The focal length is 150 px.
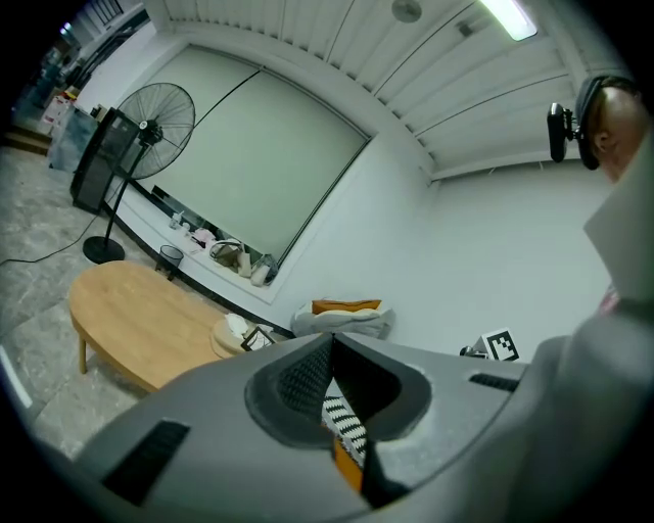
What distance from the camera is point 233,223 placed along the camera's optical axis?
1.462 meters

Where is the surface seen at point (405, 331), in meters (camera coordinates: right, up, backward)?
(0.660, -0.623, -1.190)

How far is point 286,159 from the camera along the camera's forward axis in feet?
4.835

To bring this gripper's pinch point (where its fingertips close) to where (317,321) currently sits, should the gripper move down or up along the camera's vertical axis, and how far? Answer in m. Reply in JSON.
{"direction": "down", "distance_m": 0.366}

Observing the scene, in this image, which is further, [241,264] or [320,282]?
[320,282]

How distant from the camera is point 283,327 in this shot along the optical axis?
5.133ft

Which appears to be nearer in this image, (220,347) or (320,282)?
(220,347)

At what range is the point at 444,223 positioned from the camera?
4.624ft

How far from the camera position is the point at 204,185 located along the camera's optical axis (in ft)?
4.187

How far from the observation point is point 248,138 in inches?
51.13

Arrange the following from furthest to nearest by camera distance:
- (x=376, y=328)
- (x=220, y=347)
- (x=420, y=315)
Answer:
(x=420, y=315) → (x=376, y=328) → (x=220, y=347)

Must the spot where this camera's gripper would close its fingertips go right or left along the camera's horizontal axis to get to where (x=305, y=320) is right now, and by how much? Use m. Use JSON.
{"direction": "left", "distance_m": 0.182}

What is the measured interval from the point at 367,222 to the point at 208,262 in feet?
5.410

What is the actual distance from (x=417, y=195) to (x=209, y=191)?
2.440 metres

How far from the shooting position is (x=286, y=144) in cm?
143.2

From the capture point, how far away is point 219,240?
145.3 centimetres

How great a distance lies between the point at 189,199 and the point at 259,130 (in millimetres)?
1060

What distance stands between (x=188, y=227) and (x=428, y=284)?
2357mm

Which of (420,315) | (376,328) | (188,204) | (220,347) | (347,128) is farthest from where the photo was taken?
(347,128)

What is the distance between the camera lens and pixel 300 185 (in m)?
1.579

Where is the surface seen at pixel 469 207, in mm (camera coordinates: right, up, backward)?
(1426, 528, -1204)

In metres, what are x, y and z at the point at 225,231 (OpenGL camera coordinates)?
(-1.103, 0.303, -1.457)

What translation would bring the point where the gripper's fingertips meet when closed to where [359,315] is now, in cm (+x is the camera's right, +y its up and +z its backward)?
(19.4, -31.8, -87.9)

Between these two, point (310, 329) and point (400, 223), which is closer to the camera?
point (310, 329)

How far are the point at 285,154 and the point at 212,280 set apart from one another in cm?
150.4

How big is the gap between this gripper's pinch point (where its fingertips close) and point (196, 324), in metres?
0.720

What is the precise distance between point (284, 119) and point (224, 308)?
7.066 feet
